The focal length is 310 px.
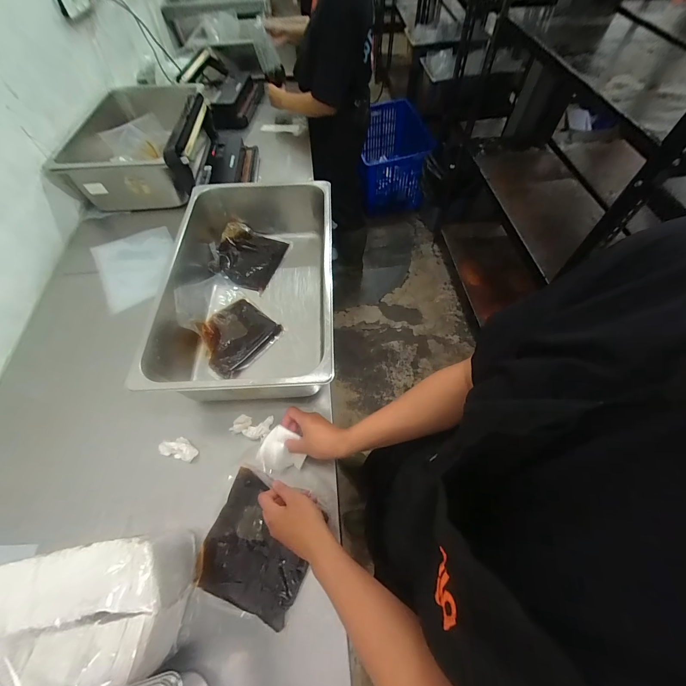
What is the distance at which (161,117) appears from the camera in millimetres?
1179

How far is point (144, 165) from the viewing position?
0.820m

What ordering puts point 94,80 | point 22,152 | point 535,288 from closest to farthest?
point 22,152 < point 94,80 < point 535,288

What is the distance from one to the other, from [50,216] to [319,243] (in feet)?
2.417

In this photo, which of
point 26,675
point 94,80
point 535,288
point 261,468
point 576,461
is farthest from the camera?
point 535,288

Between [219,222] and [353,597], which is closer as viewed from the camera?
[353,597]

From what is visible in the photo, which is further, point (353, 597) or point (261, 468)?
point (261, 468)

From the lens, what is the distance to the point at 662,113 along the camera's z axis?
74.6 centimetres

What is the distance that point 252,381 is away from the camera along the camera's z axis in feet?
1.556

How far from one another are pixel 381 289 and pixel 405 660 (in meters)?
1.855

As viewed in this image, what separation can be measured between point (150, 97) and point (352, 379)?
1386 mm

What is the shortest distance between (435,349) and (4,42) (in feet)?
5.914

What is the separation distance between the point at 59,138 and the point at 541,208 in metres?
1.750

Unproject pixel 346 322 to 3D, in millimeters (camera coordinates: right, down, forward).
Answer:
(18, -116, 1730)

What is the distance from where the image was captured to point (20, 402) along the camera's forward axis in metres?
0.659

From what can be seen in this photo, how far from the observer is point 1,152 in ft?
2.421

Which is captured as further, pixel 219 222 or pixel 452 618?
pixel 219 222

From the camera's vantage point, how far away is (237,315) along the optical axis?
688 mm

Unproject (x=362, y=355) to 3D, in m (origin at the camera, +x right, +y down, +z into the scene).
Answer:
(0.105, 0.066, 1.635)

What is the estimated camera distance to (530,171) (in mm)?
1387

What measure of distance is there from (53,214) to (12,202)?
0.099m

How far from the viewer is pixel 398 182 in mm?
2197

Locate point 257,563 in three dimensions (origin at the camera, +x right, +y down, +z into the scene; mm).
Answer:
(-129, 331, 458)
